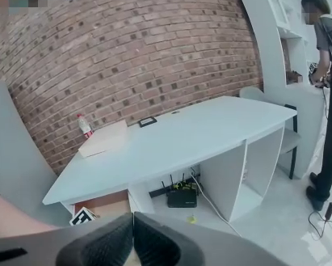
(1) Estimate how far from the lens the small bottle at pixel (84, 124) is.
Options: 730 millimeters | 2835 millimeters | 1438 millimeters
Solution: 730 millimeters
(2) Tell me how far it is between the long white desk at pixel (199, 140) and the black router at pixel (183, 196).
Options: 93 millimeters | 188 millimeters | 378 millimeters | 759 millimeters
Solution: 759 millimeters
(3) How far is the small bottle at pixel (84, 124) away from point (154, 186)?
Options: 518 millimeters | 832 millimeters | 323 millimeters | 201 millimeters
Solution: 832 millimeters
(4) how far is it point (31, 79) to point (166, 50)
Options: 2024 millimeters | 519 millimeters | 3998 millimeters | 1024 millimeters
Solution: 1024 millimeters
(5) Who is nearer to the camera, the long white desk at pixel (199, 140) or the black router at pixel (183, 196)?
Options: the long white desk | the black router
Solution: the long white desk
(6) Nearer to camera: point (137, 175), or point (31, 79)?
Options: point (137, 175) | point (31, 79)
Solution: point (137, 175)
